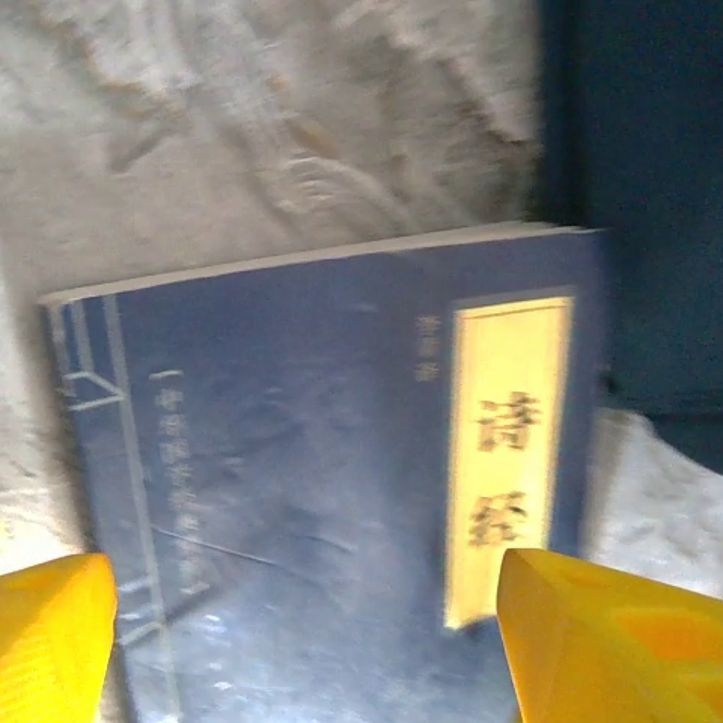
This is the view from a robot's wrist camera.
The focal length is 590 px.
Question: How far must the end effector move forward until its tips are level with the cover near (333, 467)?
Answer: The cover near (333, 467): 1.5 inches.

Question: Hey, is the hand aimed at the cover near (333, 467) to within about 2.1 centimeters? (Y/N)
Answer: Y

